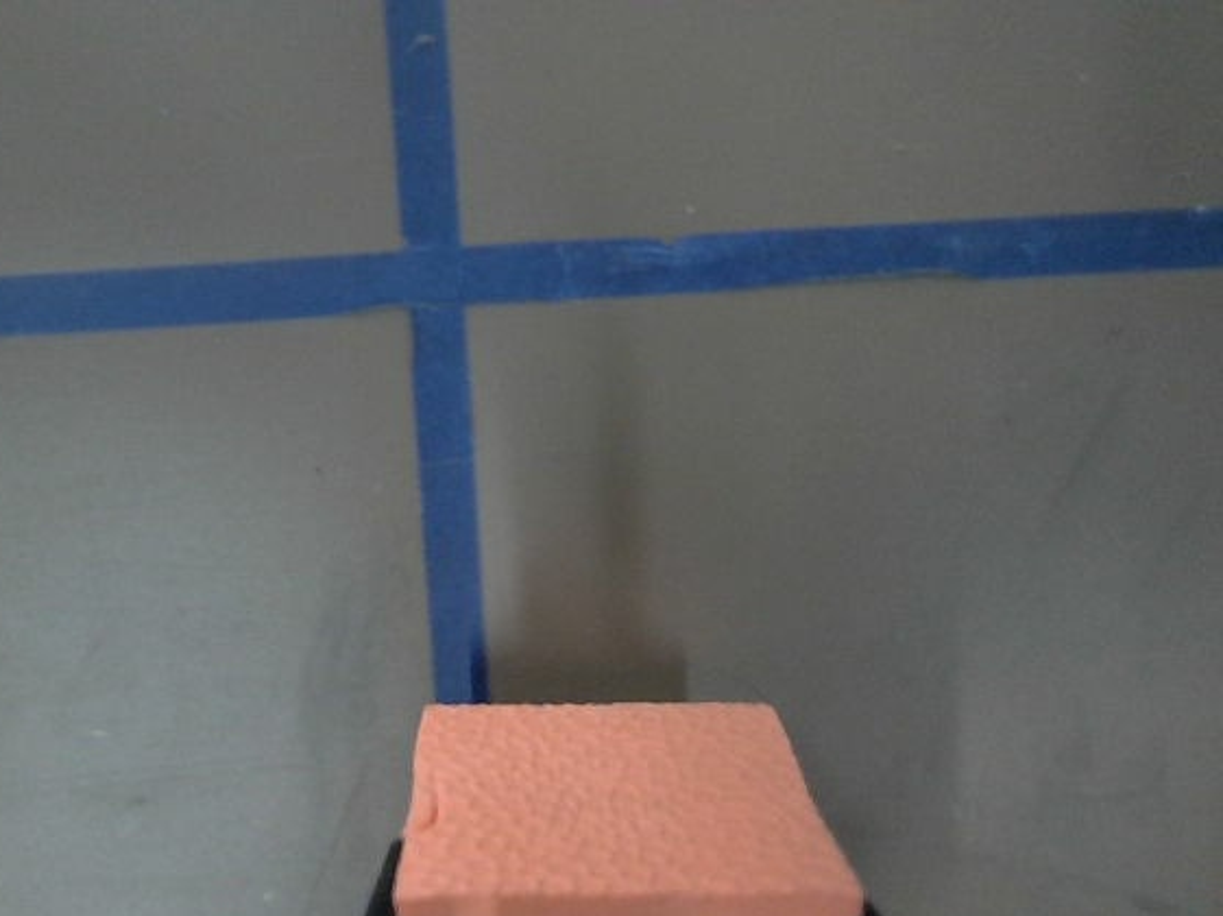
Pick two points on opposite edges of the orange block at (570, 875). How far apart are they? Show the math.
True size ≈ 5.8 cm
Endpoints: (397, 875), (853, 875)
Size in pixels = 853 - 397 = 456 px
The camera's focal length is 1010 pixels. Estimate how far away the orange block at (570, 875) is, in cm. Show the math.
Distance from the camera = focal length · true size / size in pixels = 1010 · 5.8 / 456 = 12.8 cm
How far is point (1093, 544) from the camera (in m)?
0.181
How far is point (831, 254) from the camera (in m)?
0.172
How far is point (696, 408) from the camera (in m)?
0.177
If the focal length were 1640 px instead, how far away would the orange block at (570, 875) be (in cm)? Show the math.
Distance from the camera = focal length · true size / size in pixels = 1640 · 5.8 / 456 = 20.9 cm
